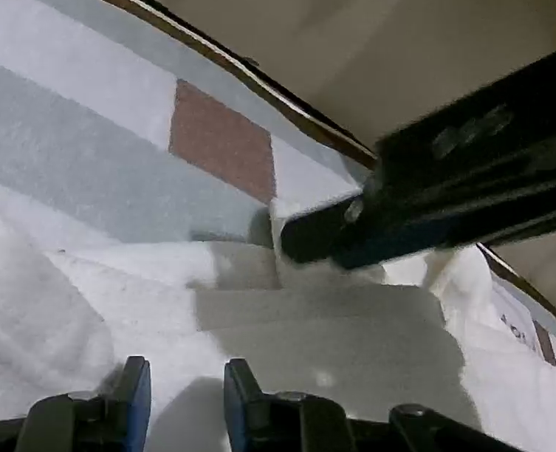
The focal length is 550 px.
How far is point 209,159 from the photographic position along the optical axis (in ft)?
0.904

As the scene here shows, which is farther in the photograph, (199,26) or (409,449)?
(199,26)

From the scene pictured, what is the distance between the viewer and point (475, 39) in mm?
367

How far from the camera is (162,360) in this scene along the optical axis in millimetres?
161

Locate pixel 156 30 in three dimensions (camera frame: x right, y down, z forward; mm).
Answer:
(-69, -118, 313)

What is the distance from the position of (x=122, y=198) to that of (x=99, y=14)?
0.131 metres

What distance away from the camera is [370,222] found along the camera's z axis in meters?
0.162

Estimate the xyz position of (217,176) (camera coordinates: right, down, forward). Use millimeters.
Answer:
(-30, -25, 272)

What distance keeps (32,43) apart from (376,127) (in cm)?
26.7

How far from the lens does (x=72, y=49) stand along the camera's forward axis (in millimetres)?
249

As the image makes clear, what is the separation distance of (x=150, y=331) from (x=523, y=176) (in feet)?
0.379

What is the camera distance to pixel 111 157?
0.226 m

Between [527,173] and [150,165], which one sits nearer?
[527,173]

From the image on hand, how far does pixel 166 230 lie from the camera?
0.740 feet

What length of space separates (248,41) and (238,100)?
0.186ft

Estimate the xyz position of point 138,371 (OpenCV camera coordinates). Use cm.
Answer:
(-3.2, 3.4, 12.3)

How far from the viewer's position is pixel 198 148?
274 millimetres

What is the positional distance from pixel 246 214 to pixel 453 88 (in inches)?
8.65

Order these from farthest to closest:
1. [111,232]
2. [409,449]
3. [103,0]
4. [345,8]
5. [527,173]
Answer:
[345,8], [103,0], [111,232], [527,173], [409,449]

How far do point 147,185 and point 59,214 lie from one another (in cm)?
5.0

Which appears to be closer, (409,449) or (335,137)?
(409,449)

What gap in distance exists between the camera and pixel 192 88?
0.303 m

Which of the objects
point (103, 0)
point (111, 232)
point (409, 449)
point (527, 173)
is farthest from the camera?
point (103, 0)
